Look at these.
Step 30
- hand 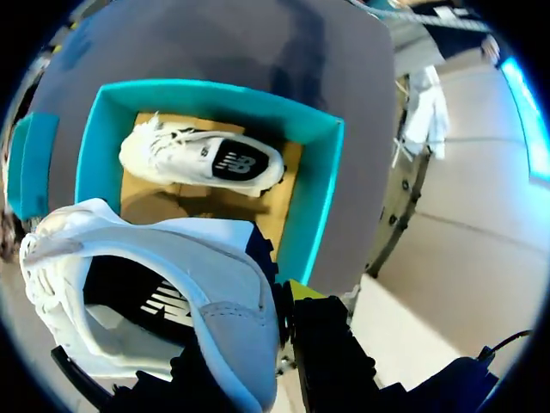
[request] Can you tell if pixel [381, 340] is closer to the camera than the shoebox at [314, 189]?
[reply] no
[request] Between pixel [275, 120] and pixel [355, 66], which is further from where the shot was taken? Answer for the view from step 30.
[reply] Farther: pixel [355, 66]
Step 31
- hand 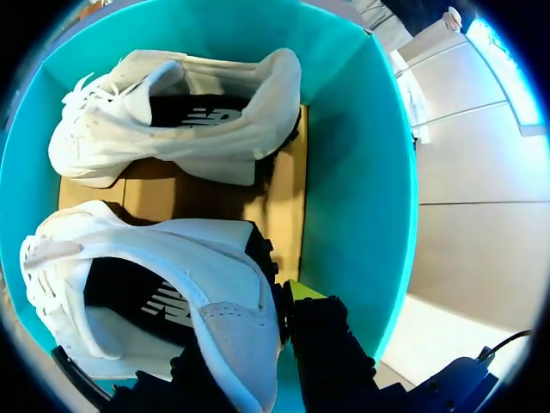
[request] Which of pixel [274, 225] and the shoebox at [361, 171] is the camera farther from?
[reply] Pixel [274, 225] is deeper.
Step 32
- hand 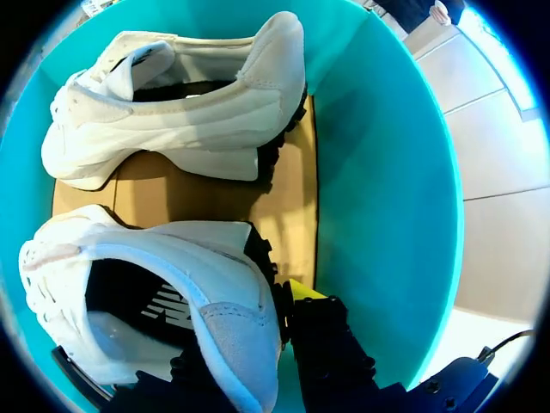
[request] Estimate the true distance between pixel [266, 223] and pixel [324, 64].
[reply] Just about 0.171 meters.
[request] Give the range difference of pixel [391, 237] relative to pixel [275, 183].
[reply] Something like -0.085 meters.
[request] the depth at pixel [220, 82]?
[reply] 0.118 meters, roughly.
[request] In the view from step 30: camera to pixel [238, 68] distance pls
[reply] Somewhere near 0.285 meters.
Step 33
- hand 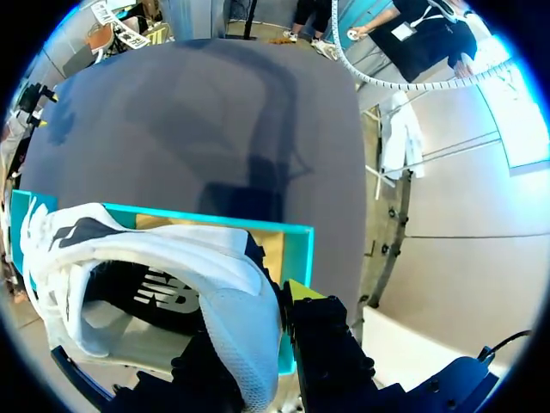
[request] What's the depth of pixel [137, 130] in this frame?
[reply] Close to 0.352 meters.
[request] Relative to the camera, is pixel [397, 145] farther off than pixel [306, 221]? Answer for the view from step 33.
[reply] yes
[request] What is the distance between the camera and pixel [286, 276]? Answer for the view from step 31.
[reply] Looks like 0.200 meters.
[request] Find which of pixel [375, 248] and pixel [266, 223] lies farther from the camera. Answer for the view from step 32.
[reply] Pixel [266, 223] is further away.
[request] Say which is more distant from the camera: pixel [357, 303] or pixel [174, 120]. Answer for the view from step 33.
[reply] I'd go with pixel [357, 303].
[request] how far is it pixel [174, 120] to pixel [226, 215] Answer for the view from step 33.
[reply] Estimated: 0.287 meters.
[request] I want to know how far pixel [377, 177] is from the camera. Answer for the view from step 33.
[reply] 1.430 meters.
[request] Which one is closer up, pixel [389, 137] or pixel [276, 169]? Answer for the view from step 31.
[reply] Pixel [389, 137] is in front.
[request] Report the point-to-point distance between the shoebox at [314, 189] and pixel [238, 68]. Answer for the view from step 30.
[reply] Roughly 0.295 meters.
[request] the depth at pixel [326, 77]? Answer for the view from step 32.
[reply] Close to 0.147 meters.
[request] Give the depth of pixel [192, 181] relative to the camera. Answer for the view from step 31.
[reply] 0.175 meters or so.
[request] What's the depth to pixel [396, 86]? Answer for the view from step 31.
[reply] Roughly 0.078 meters.
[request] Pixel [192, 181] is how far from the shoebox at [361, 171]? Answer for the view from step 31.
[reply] I'd say 0.159 meters.
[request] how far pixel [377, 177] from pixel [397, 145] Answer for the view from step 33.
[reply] It's about 0.358 meters.
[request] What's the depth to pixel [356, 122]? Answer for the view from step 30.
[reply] It's about 0.347 meters away.
